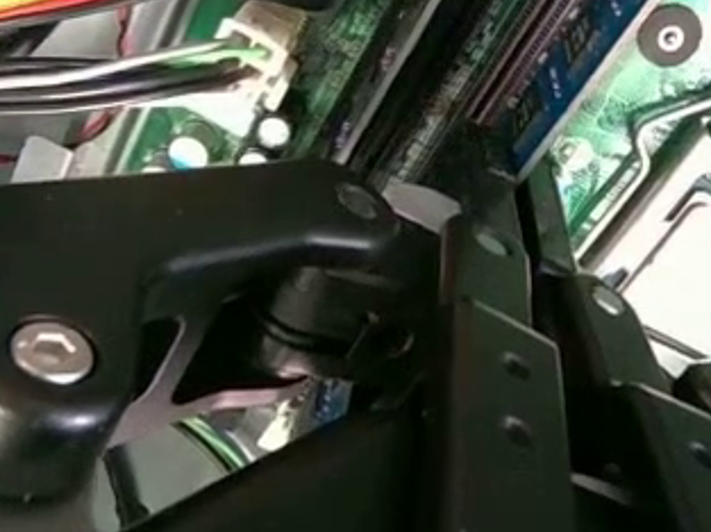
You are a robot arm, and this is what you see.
**Question:** In this image, which is closer: the point at (484,455) or the point at (364,362)? Use a full sentence.
**Answer:** Between the point at (364,362) and the point at (484,455), the nearer to the camera turns out to be the point at (484,455).

**Question:** In this image, which is closer: the point at (1,32) or the point at (82,278)? Use a full sentence.
**Answer:** Between the point at (82,278) and the point at (1,32), the nearer to the camera turns out to be the point at (82,278).

**Question:** In this image, which is closer: the point at (128,296) or the point at (607,330)? Use a full sentence.
**Answer:** Between the point at (607,330) and the point at (128,296), the nearer to the camera turns out to be the point at (128,296).

**Question:** If I'm looking through this camera, how far away is the point at (17,499)? Use a full sentence.
**Answer:** The camera is separated from the point at (17,499) by 7.6 centimeters.

**Question:** Estimate the distance that separates the point at (17,499) and the point at (607,330). Use a full sentence.
**Answer:** The Euclidean distance from the point at (17,499) to the point at (607,330) measures 7.7 centimeters.

**Question:** Say how far the point at (82,278) is from the point at (1,32). Use a full sentence.
**Answer:** The distance separating the point at (82,278) and the point at (1,32) is roughly 5.9 centimeters.

